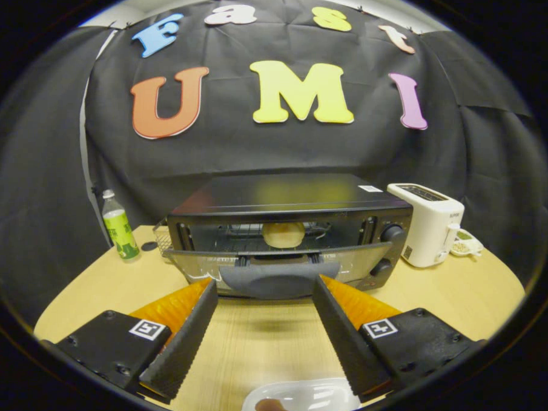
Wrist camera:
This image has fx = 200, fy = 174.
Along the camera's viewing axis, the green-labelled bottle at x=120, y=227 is 34.7 centimeters out.
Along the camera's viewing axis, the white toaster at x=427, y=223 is 29.7 centimeters out.
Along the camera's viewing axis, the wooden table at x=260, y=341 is 21.2 centimeters out.
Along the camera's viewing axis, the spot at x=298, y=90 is 56.5 centimeters out.
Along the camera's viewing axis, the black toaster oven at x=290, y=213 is 21.4 centimeters out.
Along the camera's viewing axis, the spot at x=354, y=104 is 57.9 centimeters out.
